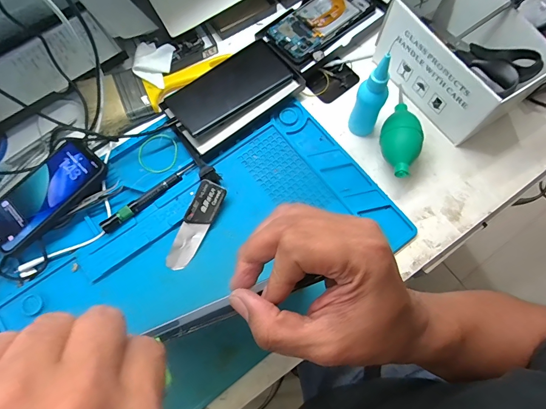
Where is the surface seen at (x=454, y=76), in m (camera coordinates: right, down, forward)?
(0.204, -0.143, 0.388)

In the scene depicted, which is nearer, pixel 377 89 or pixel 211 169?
pixel 377 89

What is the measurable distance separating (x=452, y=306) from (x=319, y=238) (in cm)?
15.0

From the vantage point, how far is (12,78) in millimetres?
464

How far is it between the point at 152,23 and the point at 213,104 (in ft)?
0.617

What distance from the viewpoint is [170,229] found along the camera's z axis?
1.336 ft

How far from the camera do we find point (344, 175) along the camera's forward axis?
43.0 centimetres

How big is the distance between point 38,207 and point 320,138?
1.158 ft

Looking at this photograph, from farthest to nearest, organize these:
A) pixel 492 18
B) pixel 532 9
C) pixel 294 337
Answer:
1. pixel 532 9
2. pixel 492 18
3. pixel 294 337

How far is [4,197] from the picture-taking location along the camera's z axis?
413 millimetres

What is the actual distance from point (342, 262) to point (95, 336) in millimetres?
122

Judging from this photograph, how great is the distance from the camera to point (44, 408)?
105 millimetres

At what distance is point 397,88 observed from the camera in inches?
18.84

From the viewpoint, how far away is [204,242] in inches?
16.16

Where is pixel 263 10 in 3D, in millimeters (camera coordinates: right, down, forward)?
(-14, -293, 532)

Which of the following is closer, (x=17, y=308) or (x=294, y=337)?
(x=294, y=337)

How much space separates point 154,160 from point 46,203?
5.23 inches

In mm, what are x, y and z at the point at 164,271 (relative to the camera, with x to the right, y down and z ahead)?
(-128, 80, 399)

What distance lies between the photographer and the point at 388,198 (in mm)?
418

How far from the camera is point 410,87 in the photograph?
46.0 centimetres

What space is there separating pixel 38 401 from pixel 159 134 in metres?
0.391

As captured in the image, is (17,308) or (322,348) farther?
(17,308)

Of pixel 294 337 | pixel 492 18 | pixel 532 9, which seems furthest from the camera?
pixel 532 9
